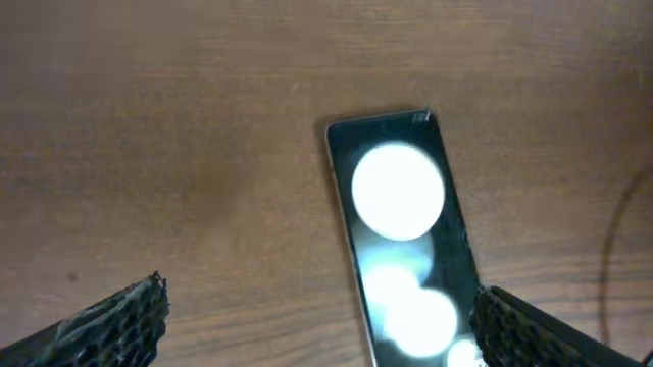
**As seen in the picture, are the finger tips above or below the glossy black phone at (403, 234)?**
In the picture, the finger tips are below the glossy black phone at (403, 234).

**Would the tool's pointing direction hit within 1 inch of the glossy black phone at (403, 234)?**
no

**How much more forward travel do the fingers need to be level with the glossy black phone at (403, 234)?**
I'd say 87 millimeters.

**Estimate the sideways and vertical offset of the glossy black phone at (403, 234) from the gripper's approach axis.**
Shift 44 millimeters to the right and 37 millimeters down.

